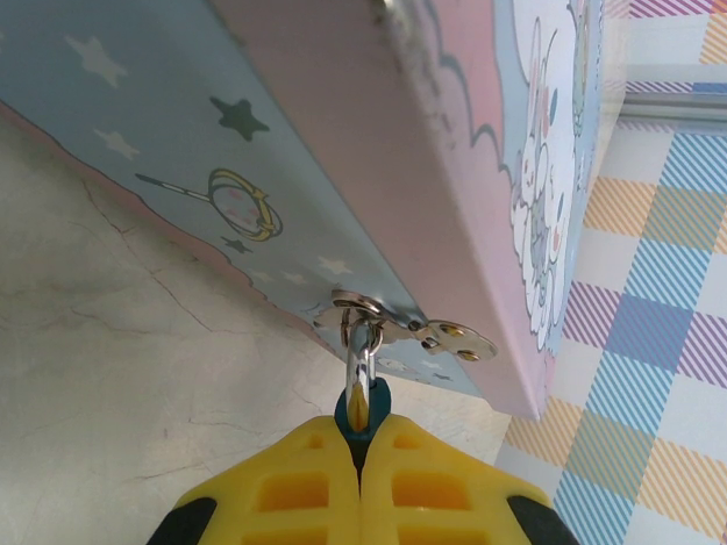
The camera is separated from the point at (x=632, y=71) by 66.8 centimeters.
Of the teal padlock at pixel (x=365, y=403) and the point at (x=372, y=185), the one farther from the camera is the teal padlock at pixel (x=365, y=403).
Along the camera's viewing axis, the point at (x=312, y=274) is 9.5 centimeters out.
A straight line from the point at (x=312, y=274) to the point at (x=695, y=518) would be 68.5 centimeters long.
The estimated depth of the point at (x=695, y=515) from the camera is 55.4 centimeters.
